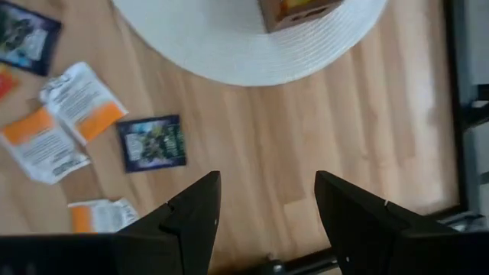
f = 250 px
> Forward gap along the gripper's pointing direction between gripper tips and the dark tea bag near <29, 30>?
19.5 centimeters
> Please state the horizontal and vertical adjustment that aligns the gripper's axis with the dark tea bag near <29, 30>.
Left 25.1 centimeters, up 7.1 centimeters
